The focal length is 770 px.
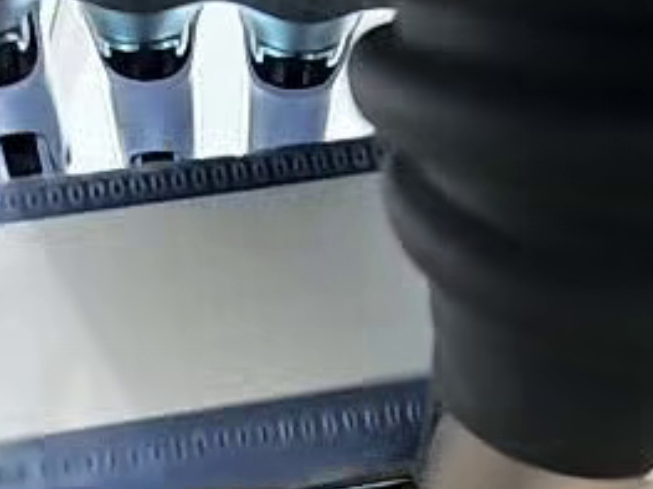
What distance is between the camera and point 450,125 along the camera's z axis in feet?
0.209

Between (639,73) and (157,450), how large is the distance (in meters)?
0.067

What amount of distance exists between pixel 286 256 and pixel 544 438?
46 mm

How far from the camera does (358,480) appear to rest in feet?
0.337

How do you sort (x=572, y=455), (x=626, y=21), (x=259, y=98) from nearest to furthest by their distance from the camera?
(x=626, y=21) → (x=572, y=455) → (x=259, y=98)

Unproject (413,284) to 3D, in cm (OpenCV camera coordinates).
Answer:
(1.2, 0.6, 11.1)

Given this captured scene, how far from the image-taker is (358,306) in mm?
109

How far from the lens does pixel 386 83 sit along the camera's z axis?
2.64 inches

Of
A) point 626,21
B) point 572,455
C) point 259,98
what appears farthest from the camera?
point 259,98

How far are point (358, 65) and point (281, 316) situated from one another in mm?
44

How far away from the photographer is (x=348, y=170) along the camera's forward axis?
0.388 feet

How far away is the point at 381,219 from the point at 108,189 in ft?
0.126

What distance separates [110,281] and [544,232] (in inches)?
2.38

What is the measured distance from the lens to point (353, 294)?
0.109 metres

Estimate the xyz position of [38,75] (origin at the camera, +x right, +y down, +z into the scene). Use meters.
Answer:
(-0.044, -0.025, 0.123)

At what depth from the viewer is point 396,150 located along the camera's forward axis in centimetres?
7.3

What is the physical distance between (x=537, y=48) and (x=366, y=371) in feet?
0.184

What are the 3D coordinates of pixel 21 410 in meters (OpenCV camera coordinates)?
(-0.039, 0.021, 0.095)

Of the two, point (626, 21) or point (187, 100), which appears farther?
point (187, 100)

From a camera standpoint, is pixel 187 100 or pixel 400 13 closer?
pixel 400 13

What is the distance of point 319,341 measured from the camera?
106 millimetres

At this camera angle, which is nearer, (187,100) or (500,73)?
(500,73)

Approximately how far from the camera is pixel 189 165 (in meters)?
0.113
